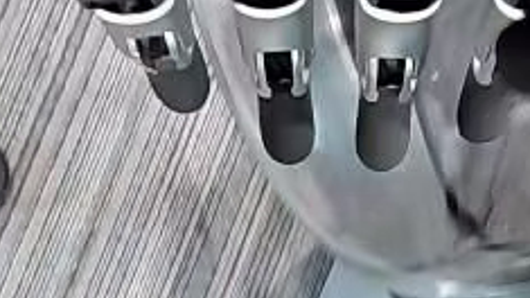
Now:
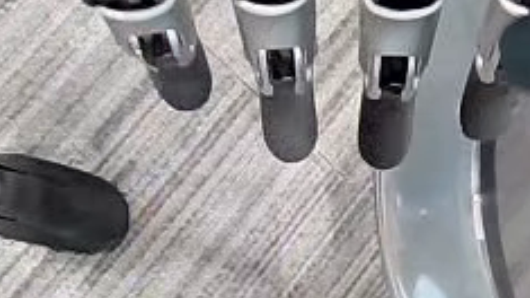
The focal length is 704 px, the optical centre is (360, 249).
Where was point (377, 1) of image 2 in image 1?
on the gripper
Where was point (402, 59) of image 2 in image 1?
on the gripper
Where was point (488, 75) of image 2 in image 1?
on the gripper
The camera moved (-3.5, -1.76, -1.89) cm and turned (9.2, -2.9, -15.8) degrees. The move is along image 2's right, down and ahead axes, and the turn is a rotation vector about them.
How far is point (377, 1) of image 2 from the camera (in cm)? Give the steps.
Same point in image 1: it moves with the camera, so can't triangulate
Depth by eye ≈ 14.9 cm
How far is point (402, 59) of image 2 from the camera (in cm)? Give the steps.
Same point in image 1: it moves with the camera, so can't triangulate
Depth by eye ≈ 16.9 cm
